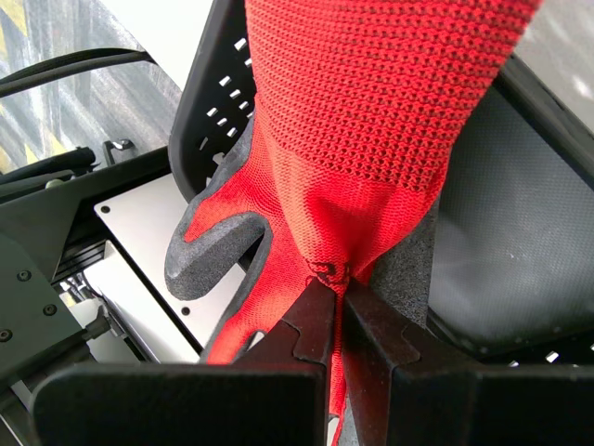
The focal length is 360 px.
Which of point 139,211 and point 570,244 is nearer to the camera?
point 570,244

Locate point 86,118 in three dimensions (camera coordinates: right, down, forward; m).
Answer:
(-1.191, -0.584, 1.946)

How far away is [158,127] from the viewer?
156.1 cm

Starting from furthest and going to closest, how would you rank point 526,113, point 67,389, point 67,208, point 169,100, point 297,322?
point 169,100 → point 67,208 → point 526,113 → point 297,322 → point 67,389

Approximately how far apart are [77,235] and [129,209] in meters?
0.057

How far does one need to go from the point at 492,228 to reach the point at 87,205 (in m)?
0.380

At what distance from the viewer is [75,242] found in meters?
0.366

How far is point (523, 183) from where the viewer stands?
150 mm

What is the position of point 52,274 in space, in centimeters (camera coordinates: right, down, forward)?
(-23.3, 4.6, 32.9)

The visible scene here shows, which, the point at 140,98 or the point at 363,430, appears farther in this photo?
the point at 140,98

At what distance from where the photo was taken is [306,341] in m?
0.064

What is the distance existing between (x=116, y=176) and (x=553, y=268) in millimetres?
412

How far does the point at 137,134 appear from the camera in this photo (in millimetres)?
1690

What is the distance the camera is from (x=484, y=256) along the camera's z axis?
0.180m

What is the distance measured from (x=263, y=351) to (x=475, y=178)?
0.141 m

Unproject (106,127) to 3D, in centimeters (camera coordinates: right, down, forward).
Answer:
(-103.4, -50.8, 185.9)

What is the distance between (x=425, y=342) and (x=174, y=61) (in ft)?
0.765

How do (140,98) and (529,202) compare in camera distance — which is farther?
(140,98)

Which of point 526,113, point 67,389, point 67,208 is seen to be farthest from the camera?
point 67,208

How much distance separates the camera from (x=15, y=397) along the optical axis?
25.8cm

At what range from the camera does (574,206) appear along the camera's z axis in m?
0.144

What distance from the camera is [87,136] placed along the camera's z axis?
2.035 m

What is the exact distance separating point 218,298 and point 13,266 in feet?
0.582
